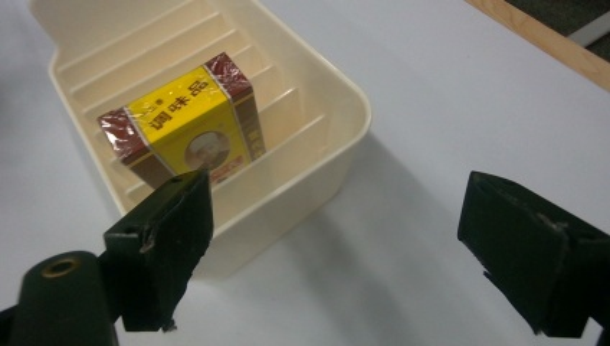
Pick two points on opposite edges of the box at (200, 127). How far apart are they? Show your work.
Real size: about 5.6 cm
Opposite edges: (129, 165), (254, 100)
Size in pixels = sqrt((254 - 129)^2 + (165 - 100)^2) = 141 px
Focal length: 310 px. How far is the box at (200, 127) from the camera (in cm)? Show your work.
Depth = focal length * real size / size in pixels = 310 * 5.6 / 141 = 12.3 cm
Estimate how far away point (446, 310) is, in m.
0.20
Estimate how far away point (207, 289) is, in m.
0.21
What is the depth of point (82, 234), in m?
0.23
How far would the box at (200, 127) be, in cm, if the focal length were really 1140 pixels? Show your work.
Depth = focal length * real size / size in pixels = 1140 * 5.6 / 141 = 45.3 cm
